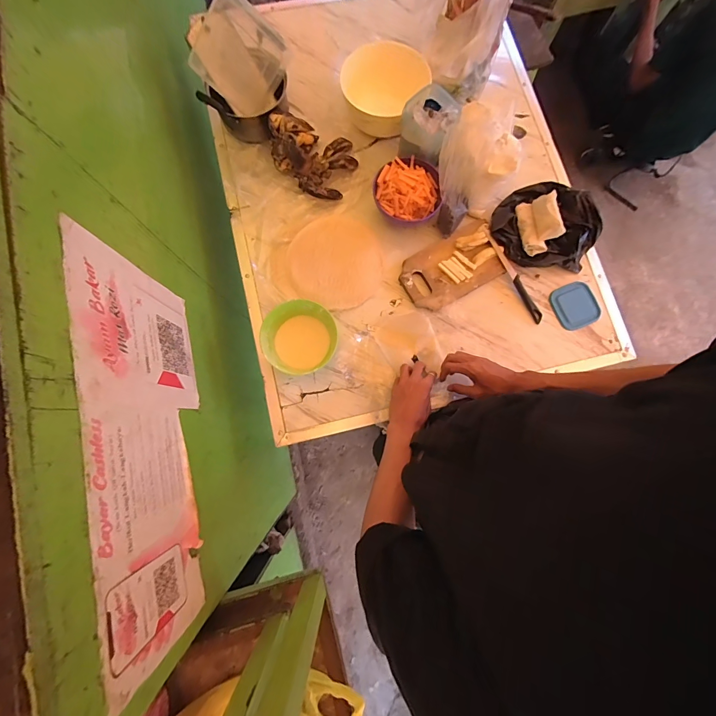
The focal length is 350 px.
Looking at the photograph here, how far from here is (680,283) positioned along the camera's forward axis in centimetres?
161.0

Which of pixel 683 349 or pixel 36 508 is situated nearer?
pixel 36 508

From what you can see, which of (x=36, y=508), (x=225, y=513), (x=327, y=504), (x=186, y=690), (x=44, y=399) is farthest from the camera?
(x=327, y=504)

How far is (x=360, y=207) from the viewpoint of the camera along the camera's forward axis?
31.93 inches

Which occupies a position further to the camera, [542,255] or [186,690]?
[542,255]

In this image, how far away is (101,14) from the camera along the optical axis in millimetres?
1349

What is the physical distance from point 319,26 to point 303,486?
1424 mm

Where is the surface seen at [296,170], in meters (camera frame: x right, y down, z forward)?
(-0.137, -0.418, 0.788)

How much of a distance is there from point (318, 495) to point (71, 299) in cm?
118.8

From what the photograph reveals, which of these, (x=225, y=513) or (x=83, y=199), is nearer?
(x=83, y=199)

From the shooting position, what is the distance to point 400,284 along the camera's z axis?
0.785m

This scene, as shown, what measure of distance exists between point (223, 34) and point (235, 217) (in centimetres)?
36.4

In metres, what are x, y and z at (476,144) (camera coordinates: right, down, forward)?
(0.227, -0.409, 0.679)

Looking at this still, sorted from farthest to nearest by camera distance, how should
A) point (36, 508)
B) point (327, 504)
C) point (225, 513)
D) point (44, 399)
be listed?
point (327, 504)
point (225, 513)
point (44, 399)
point (36, 508)

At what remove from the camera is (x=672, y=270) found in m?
1.626

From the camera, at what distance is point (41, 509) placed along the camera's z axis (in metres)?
0.286

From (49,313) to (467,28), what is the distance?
3.122ft

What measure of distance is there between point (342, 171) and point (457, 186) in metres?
0.264

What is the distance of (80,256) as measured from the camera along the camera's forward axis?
403mm

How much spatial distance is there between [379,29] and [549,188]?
0.609m

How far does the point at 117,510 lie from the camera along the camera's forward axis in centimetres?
37.3

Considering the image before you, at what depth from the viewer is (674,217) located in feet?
5.456

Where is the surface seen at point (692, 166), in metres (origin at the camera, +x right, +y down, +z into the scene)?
(1.601, -0.918, 1.695)
